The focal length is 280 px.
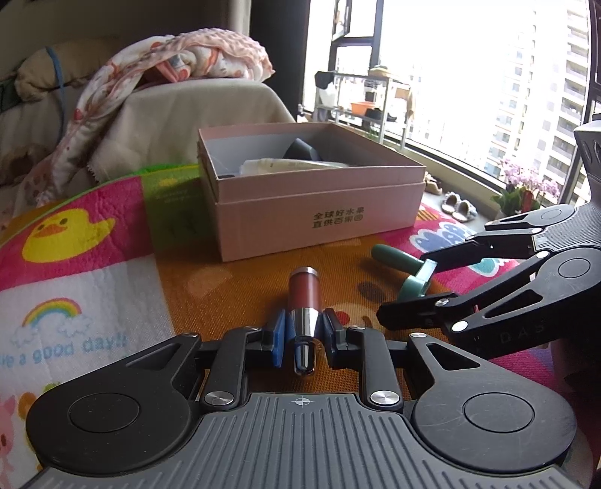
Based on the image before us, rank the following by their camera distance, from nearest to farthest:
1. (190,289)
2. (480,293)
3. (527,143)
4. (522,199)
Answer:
1. (480,293)
2. (190,289)
3. (522,199)
4. (527,143)

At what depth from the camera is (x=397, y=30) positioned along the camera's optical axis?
193.7cm

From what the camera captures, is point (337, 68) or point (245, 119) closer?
point (245, 119)

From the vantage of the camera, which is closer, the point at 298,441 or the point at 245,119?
the point at 298,441

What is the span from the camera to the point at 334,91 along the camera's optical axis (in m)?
2.40

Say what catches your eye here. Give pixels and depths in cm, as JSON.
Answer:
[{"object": "play mat", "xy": [94, 263], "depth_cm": 19.4}, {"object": "open pink box", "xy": [312, 210], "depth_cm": 21.7}, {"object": "crank", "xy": [394, 259], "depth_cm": 20.9}]

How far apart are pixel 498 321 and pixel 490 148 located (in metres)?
2.36

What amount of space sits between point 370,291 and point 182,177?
0.29 m

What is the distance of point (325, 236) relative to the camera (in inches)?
9.38

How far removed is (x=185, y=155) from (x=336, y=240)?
30.6cm

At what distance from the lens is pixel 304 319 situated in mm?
130

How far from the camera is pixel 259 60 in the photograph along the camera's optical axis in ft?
1.56

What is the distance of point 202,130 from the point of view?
320 mm

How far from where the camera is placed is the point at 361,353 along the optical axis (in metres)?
0.09

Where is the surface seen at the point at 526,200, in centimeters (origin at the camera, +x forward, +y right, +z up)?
(118.4, 126.6, 26.7)

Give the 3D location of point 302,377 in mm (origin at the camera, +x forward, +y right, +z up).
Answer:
(139, 1, -69)

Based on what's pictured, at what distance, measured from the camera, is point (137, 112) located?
0.33 meters

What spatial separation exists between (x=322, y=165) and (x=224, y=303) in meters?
0.19
